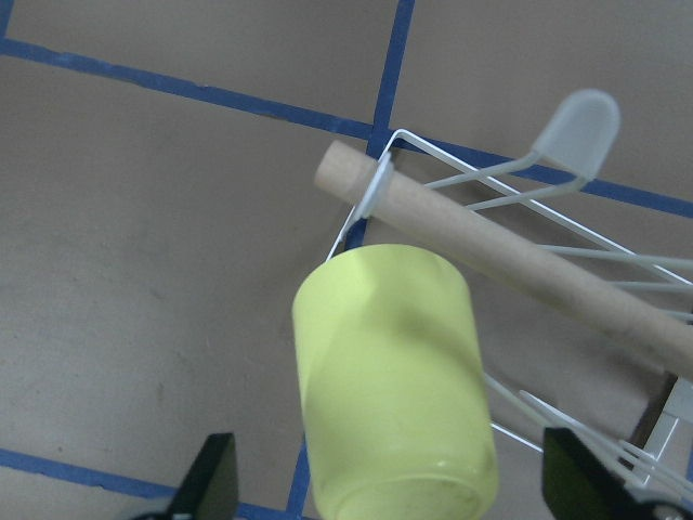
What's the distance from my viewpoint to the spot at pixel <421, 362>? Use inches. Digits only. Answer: 6.4
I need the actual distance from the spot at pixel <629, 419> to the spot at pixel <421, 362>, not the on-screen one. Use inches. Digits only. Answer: 8.5
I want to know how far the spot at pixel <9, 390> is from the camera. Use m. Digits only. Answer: 0.295
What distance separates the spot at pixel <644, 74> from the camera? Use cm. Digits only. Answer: 31.3
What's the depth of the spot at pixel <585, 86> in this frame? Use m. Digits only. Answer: 0.311
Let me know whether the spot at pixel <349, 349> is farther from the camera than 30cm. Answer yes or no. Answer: no
